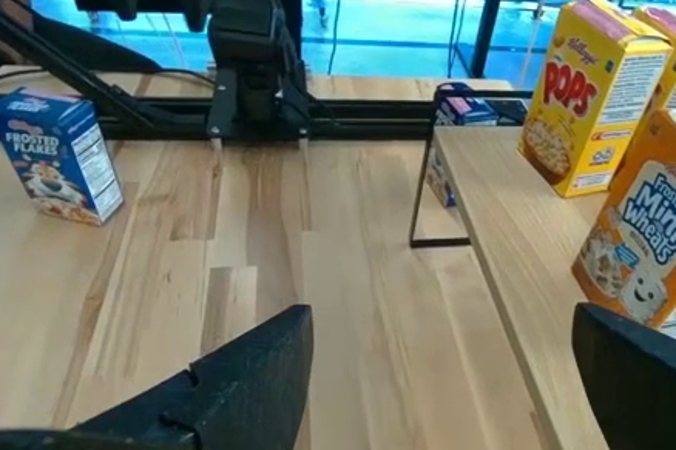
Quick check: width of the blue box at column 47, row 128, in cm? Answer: 9.1 cm
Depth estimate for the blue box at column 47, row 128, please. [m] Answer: 0.430 m
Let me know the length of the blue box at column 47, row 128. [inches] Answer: 5.2 in
